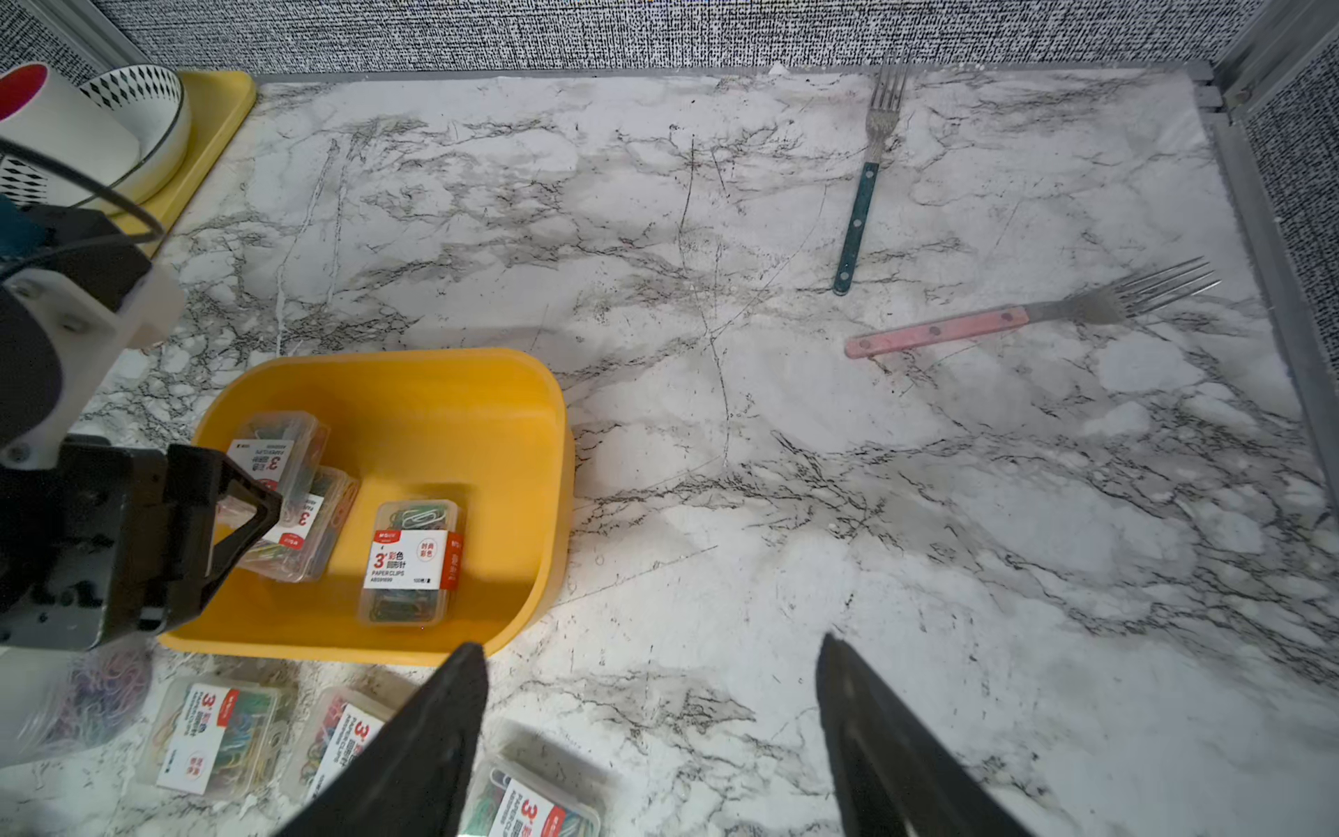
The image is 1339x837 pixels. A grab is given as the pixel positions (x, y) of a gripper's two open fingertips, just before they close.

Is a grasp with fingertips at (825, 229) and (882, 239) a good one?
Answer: Yes

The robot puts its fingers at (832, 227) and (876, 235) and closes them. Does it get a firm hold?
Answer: Yes

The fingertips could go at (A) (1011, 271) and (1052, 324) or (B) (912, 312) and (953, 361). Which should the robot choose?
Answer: B

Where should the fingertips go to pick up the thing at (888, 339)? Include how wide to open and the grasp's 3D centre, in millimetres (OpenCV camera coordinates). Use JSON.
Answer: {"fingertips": [[911, 311], [976, 362]], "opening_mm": 53, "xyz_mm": [203, -46, 326]}

